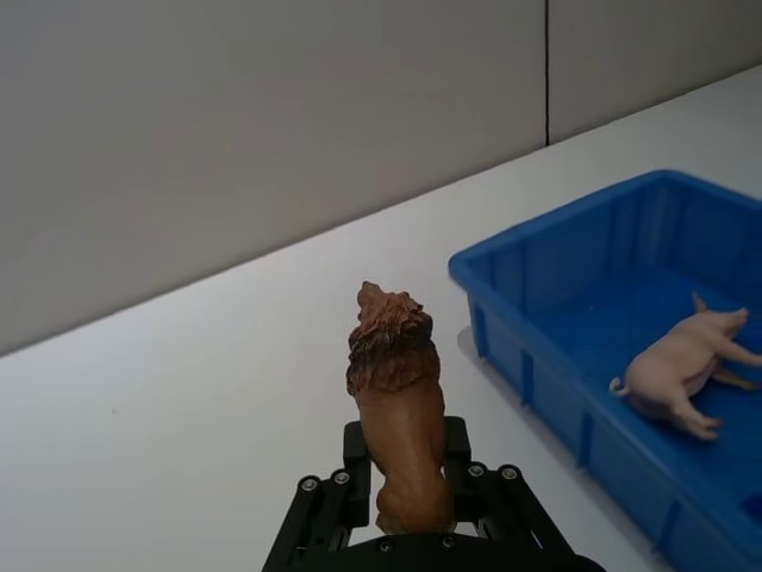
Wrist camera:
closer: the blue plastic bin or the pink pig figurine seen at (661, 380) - the pink pig figurine
